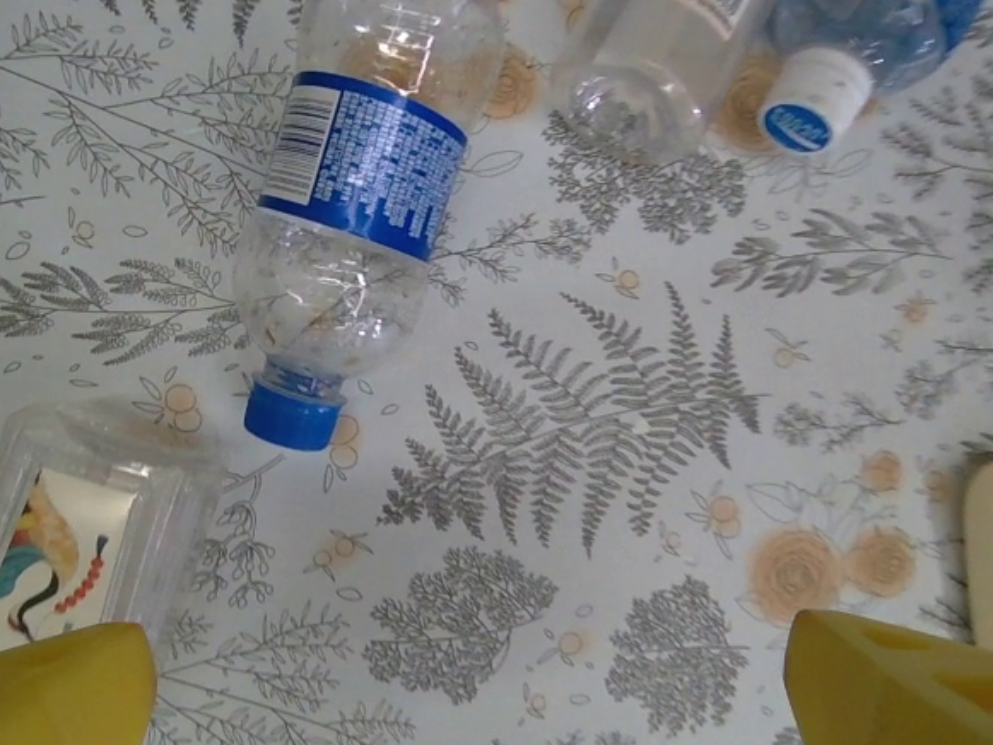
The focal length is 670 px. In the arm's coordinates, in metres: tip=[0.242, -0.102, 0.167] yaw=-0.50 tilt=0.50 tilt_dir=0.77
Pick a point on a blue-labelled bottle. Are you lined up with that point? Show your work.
Blue-labelled bottle: at (399, 72)
Spot straight below the gripper: (395, 509)
Gap right in the picture ≈ -0.002 m
Gap up in the picture ≈ 0.130 m
Picture right, in the arm's axes = (cos(yaw), sin(yaw)) = (cos(-0.50), sin(-0.50)) = (0.878, -0.479)
Picture up, in the arm's axes = (-sin(yaw), cos(yaw)) = (0.479, 0.878)
Move = gap right × picture right + gap up × picture up = -0.002 × (0.878, -0.479) + 0.130 × (0.479, 0.878) = (0.061, 0.115) m
New position = tip + move = (0.242, -0.102) + (0.061, 0.115) = (0.303, 0.013) m
Length of the move = √(0.061² + 0.115²) = 0.130 m
Lined up (within 0.02 m)? 0.130 ≥ 0.02, so no
